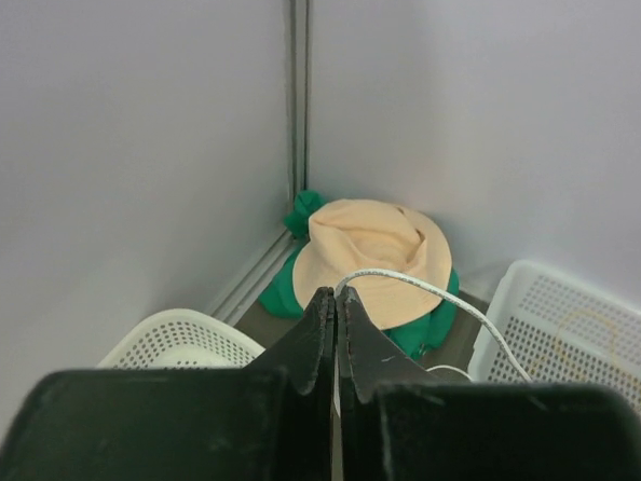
**Would you say the point at (408, 264) lies more than 260 mm from where the camera is? Format: JSON**
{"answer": true}

**Could you tell me how far apart the point at (285, 31) and the point at (430, 82) really are in millimetres? Format: JSON**
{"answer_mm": 218}

**How distant is the point at (408, 264) from the point at (450, 147) in millimetres? Format: JSON**
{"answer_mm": 189}

